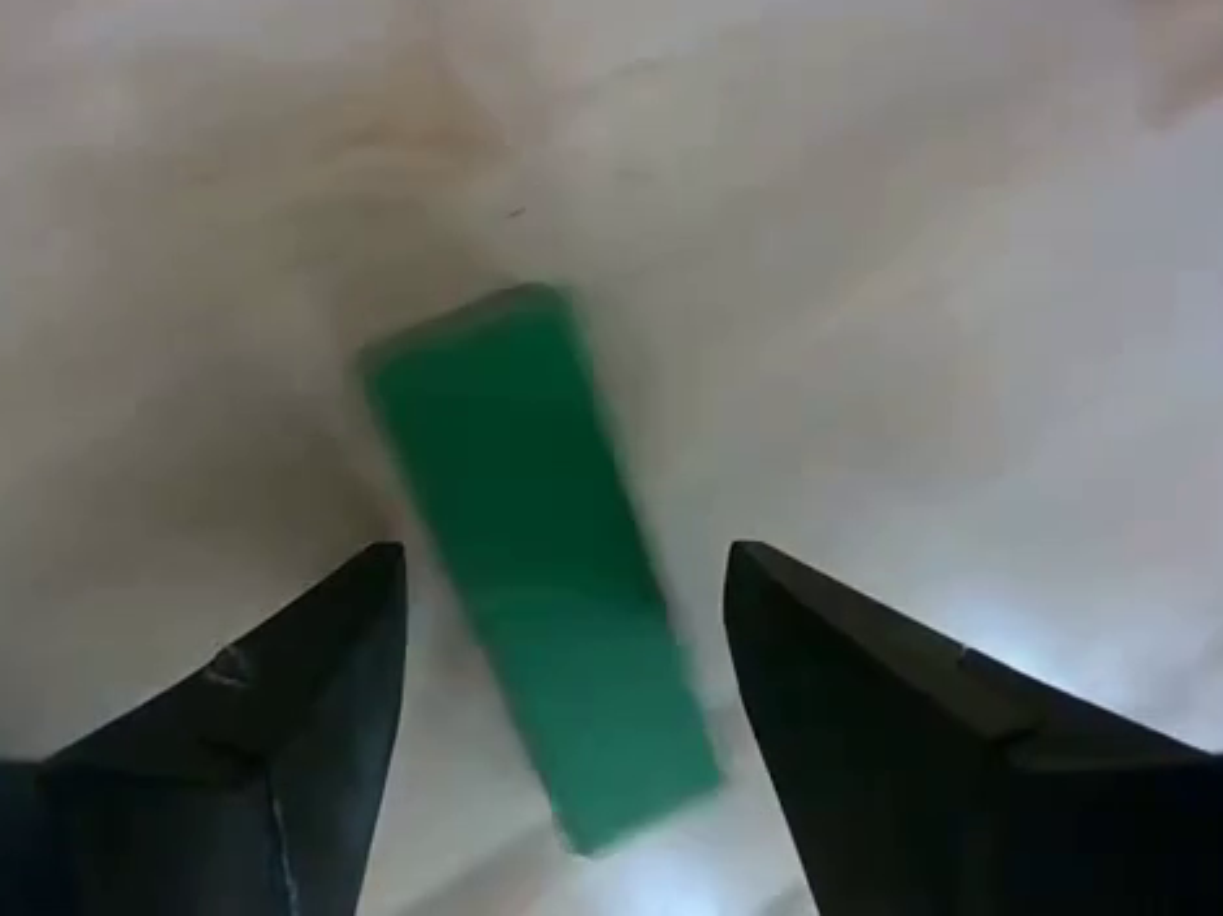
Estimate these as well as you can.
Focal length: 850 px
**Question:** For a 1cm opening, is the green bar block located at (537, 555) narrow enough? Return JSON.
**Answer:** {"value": false}

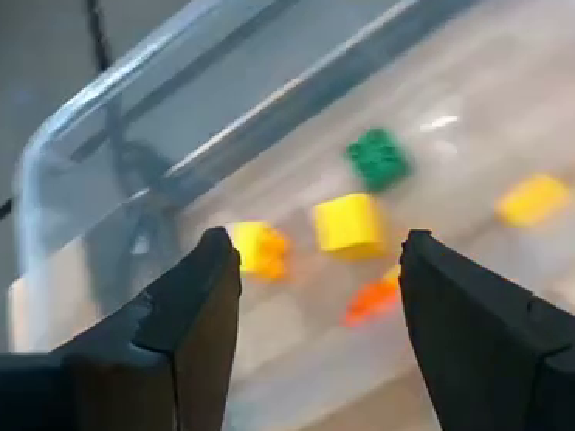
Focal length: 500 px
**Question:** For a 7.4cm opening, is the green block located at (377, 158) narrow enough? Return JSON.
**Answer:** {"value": true}

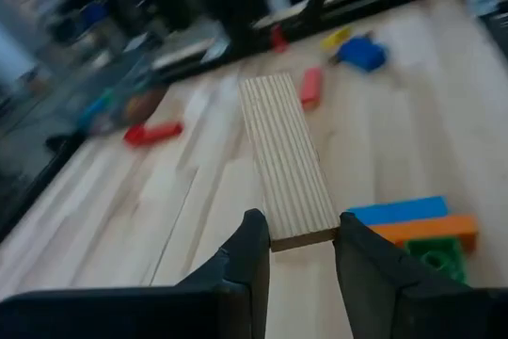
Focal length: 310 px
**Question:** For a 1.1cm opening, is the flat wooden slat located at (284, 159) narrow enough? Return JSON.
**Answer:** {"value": false}

